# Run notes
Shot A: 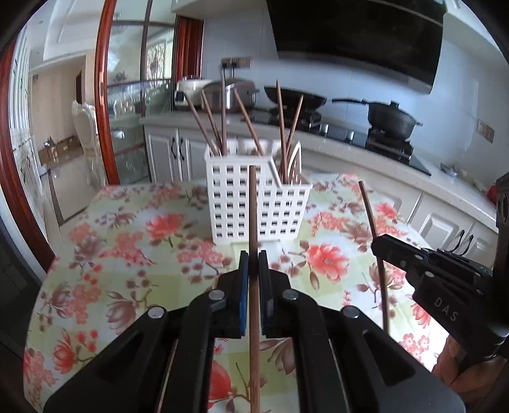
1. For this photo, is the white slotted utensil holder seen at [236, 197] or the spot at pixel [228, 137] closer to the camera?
The white slotted utensil holder seen at [236, 197]
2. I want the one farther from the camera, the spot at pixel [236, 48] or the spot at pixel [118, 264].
The spot at pixel [236, 48]
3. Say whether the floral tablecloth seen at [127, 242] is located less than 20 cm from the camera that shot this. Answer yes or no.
No
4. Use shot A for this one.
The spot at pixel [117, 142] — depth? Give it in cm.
108.9 cm
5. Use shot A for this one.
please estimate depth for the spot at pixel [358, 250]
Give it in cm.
31.8 cm
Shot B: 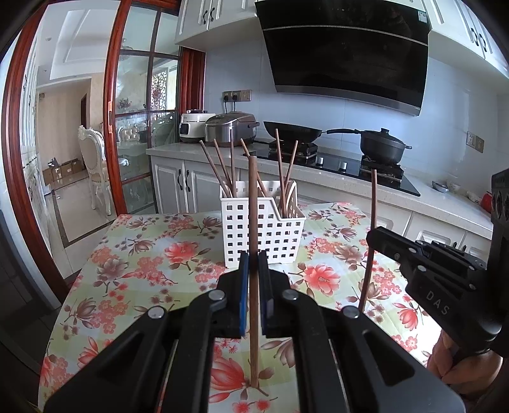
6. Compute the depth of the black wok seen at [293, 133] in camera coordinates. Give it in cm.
86.5 cm
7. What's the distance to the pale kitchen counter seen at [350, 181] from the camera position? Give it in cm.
63.0 cm
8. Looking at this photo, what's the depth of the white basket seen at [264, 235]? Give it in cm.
34.1 cm
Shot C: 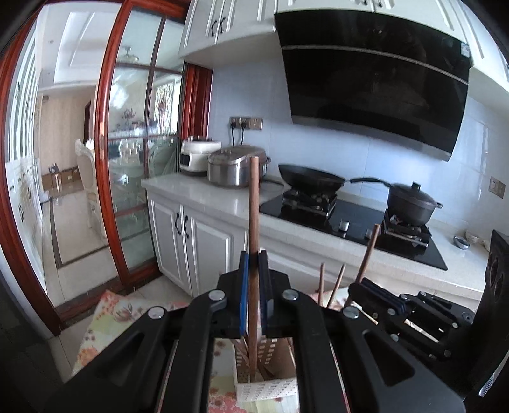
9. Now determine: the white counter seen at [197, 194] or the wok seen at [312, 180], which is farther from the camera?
The white counter
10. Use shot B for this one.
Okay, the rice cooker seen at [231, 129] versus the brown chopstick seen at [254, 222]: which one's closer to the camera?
The brown chopstick
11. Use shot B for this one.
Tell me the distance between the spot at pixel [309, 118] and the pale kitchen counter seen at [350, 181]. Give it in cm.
70.8 cm
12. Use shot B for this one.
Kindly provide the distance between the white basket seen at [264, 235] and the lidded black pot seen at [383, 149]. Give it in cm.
71.0 cm
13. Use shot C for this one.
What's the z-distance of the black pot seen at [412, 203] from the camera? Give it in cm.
55.4 cm
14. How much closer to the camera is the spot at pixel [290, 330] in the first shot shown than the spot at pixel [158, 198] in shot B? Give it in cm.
126.8 cm
